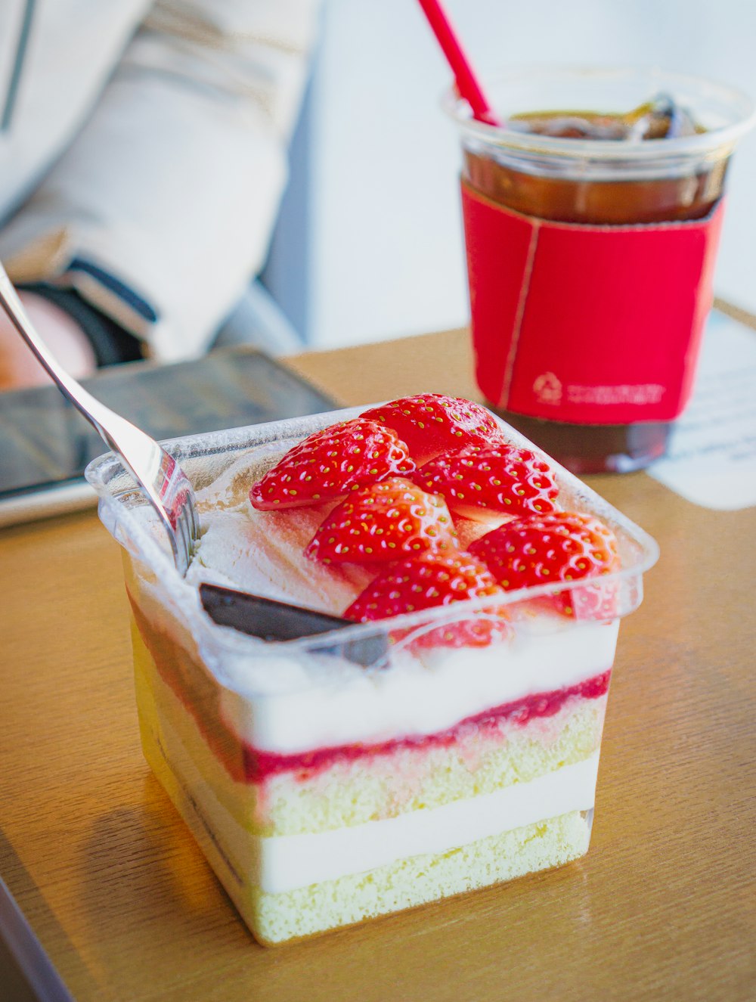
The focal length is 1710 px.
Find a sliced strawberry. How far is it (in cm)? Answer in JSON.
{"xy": [332, 466], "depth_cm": 39.5}
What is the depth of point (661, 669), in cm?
47.0
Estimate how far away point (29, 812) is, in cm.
41.2
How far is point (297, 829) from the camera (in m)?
0.358
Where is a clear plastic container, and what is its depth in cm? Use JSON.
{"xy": [354, 733], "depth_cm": 35.3}
